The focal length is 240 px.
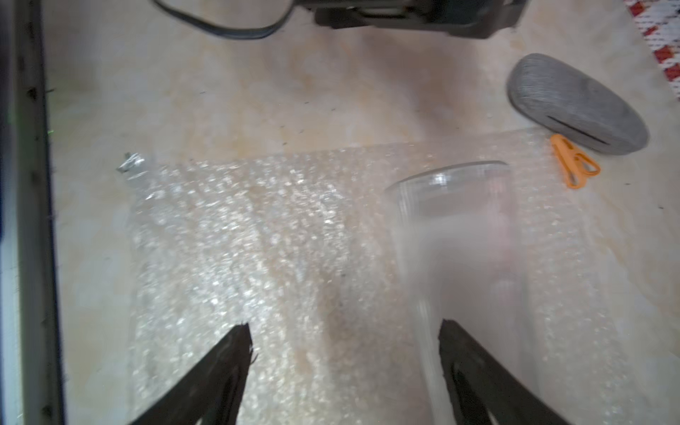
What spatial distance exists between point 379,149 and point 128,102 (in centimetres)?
21.5

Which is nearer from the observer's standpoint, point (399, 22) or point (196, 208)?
point (399, 22)

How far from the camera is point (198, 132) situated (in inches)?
7.85

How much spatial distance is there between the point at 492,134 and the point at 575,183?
0.10 m

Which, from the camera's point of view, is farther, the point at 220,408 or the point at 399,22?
the point at 399,22

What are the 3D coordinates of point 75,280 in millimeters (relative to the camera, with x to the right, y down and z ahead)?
(-183, 46, 163)

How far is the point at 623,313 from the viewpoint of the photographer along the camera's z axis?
9.30 inches

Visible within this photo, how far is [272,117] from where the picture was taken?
21.4cm

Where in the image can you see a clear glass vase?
(456,236)

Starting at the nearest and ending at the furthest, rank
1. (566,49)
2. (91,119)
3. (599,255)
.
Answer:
(91,119), (599,255), (566,49)

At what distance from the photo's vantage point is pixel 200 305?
17.3 centimetres

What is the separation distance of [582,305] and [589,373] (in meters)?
0.06

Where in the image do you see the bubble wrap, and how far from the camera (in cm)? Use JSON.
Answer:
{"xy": [258, 239], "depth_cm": 18.9}

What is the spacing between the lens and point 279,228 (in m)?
0.19

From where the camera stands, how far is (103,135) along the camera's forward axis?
0.610 feet

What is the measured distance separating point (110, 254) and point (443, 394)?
0.27m

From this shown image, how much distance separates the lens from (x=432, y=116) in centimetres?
24.6

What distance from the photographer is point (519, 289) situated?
221 millimetres

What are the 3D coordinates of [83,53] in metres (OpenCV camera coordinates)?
(-0.214, -0.120, 0.197)
